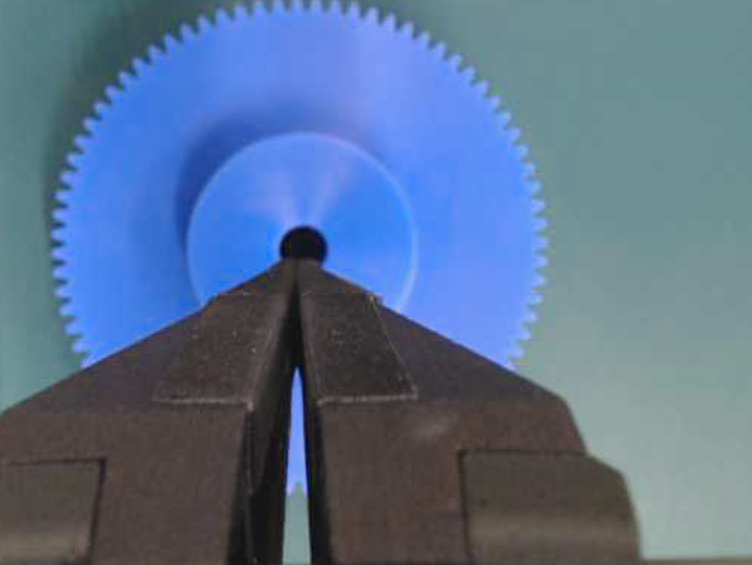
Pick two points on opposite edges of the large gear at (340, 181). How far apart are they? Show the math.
Physical size ≈ 12.3 cm
Endpoints: (62, 180), (536, 182)
Size in the image = √((536 - 62)² + (182 - 180)²) = 474 px
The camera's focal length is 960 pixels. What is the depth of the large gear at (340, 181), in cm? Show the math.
Depth = focal length × physical size / size in the image = 960 × 12.3 / 474 = 24.9 cm
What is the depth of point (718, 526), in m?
0.269
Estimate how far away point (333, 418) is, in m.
0.098
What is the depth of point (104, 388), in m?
0.100
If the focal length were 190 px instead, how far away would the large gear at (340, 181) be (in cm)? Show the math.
Depth = focal length × physical size / size in the image = 190 × 12.3 / 474 = 4.9 cm
